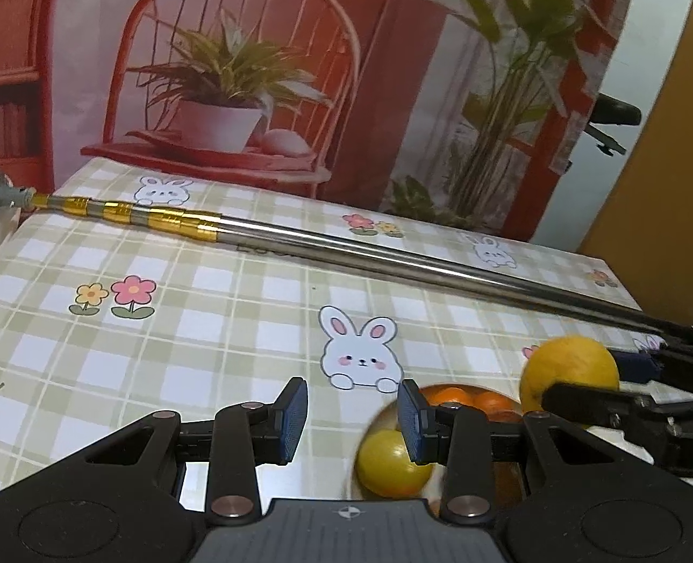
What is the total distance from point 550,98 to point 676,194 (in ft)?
0.972

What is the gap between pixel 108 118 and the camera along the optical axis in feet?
1.681

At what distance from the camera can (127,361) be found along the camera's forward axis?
0.246m

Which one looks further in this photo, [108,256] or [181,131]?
[181,131]

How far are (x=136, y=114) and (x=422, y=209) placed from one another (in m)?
0.534

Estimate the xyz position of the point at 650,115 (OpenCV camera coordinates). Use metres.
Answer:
(0.538, -0.300, 0.519)

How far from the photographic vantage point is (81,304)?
26.7cm

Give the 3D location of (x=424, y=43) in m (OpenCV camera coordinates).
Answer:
(0.121, -0.374, 0.550)

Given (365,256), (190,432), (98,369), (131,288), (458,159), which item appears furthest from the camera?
(458,159)

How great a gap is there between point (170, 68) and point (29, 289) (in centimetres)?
39.9

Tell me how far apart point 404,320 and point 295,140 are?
39.2 centimetres

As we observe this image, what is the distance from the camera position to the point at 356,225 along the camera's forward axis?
1.606ft

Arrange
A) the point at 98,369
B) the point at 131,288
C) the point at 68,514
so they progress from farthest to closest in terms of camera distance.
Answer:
the point at 131,288
the point at 98,369
the point at 68,514

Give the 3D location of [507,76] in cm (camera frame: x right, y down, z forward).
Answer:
(27.8, -35.9, 59.9)

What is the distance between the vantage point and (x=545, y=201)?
2.567 ft

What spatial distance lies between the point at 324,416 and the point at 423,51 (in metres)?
0.558

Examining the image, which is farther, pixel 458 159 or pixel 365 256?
pixel 458 159

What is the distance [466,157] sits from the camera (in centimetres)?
69.4

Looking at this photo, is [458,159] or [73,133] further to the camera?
[458,159]

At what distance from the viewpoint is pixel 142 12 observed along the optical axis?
42.0cm

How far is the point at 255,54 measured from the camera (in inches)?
20.43

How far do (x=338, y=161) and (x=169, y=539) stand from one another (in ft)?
2.171

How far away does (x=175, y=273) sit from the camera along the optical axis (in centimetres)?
33.0
